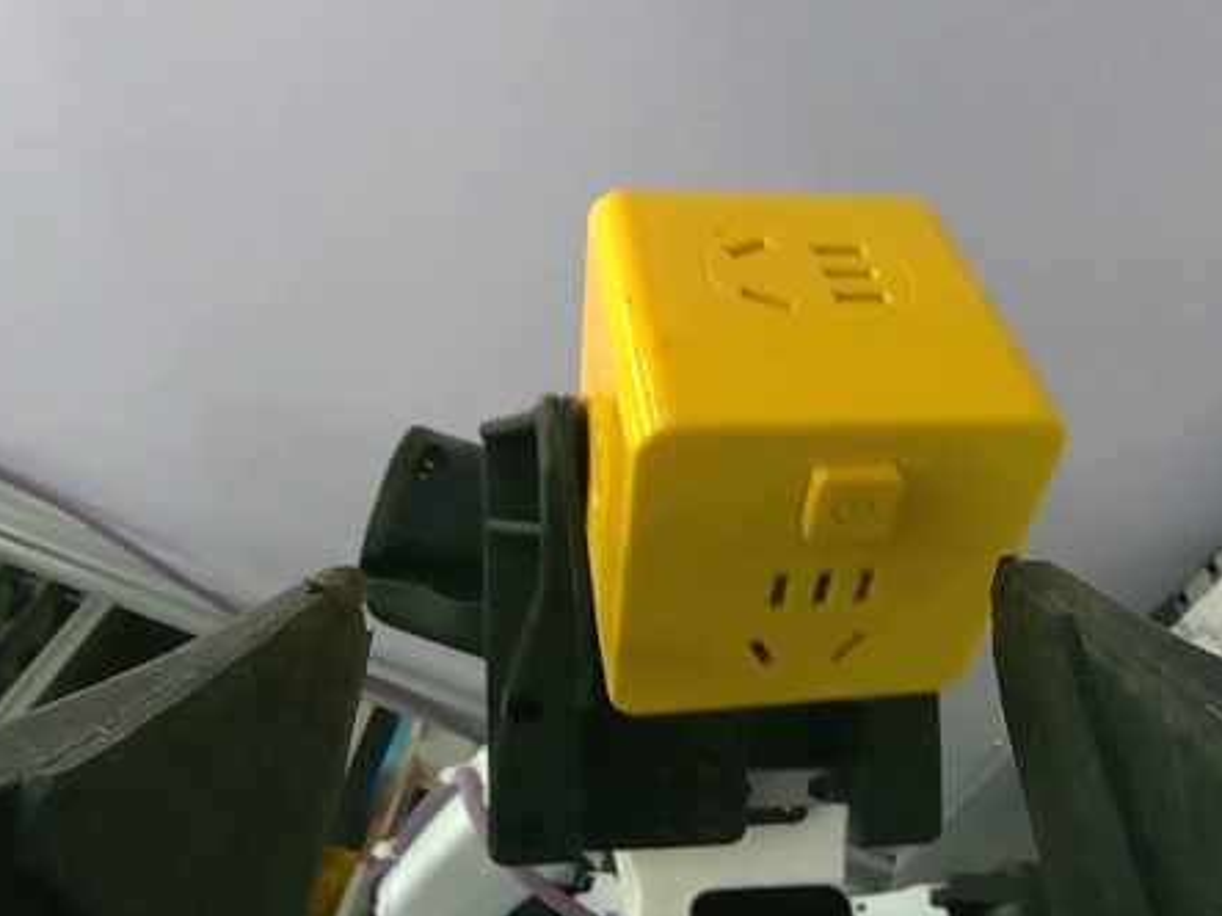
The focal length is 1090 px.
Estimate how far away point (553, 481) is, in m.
0.18
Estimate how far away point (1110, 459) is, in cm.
70.3
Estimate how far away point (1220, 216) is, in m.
0.61
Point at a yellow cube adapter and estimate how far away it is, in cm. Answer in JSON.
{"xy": [826, 434], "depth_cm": 13.6}
